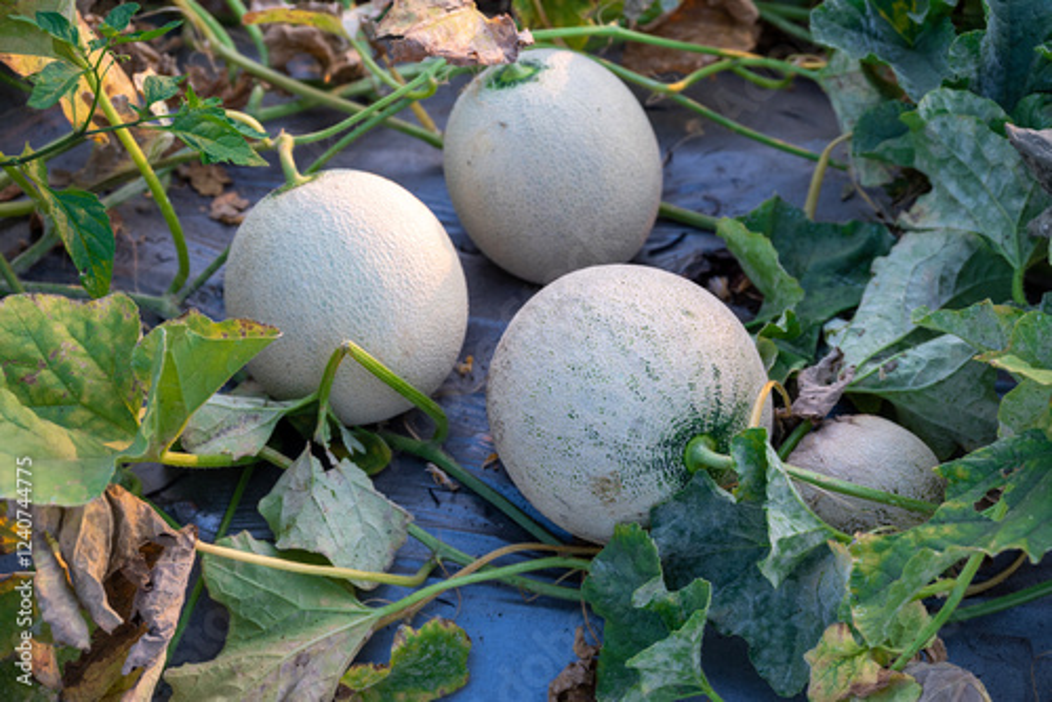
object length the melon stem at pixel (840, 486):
13.3 centimeters
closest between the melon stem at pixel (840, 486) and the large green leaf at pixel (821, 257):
the melon stem
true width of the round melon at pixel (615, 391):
14.3 centimeters
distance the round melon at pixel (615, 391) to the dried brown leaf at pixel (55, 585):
29.0 centimeters
